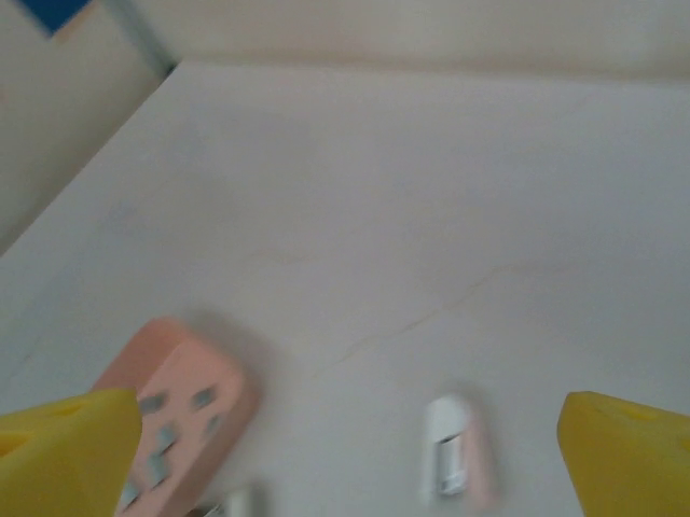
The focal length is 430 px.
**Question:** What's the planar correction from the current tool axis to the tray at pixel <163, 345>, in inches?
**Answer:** left: 7.1 in; down: 7.5 in

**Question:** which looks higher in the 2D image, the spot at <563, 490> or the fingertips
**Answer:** the fingertips

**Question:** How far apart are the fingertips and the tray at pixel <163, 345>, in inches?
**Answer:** about 14.6 in

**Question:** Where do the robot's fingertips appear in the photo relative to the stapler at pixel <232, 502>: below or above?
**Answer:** above

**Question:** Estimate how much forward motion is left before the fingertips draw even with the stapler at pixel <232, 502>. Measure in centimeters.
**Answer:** about 12.8 cm

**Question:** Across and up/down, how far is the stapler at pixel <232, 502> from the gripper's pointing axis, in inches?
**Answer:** left: 3.4 in; down: 9.1 in

